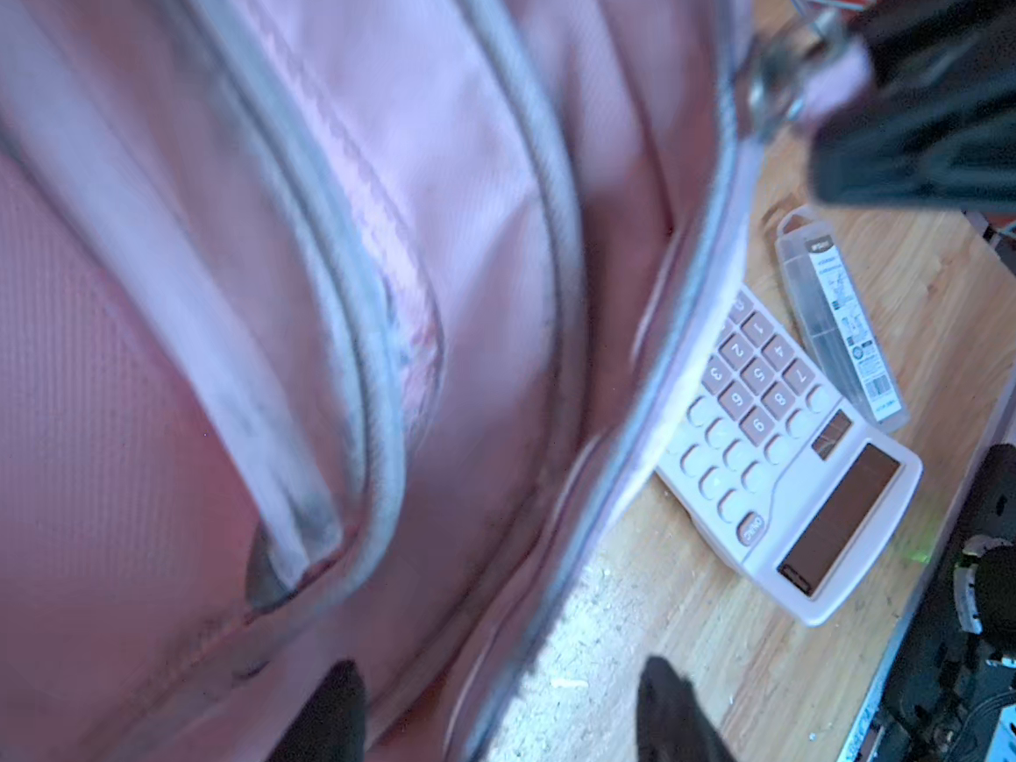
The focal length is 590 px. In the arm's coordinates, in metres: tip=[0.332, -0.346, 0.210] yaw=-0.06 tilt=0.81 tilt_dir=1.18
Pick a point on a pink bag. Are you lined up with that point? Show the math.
Pink bag: at (206, 188)
Spot straight below the gripper: (491, 694)
Error right in the picture ≈ -0.046 m
Error up in the picture ≈ 0.062 m
Picture right, in the arm's axes = (cos(yaw), sin(yaw)) = (cos(-0.06), sin(-0.06)) = (0.998, -0.060)
Picture up, in the arm's axes = (-sin(yaw), cos(yaw)) = (0.060, 0.998)
Move = error right · picture right + error up · picture up = -0.046 · (0.998, -0.060) + 0.062 · (0.060, 0.998) = (-0.042, 0.065) m
Target = tip + move = (0.332, -0.346) + (-0.042, 0.065) = (0.290, -0.281) m
Distance to move = √((-0.042)² + 0.065²) = 0.077 m
Lined up (within 0.02 m)? 0.077 ≥ 0.02, so no
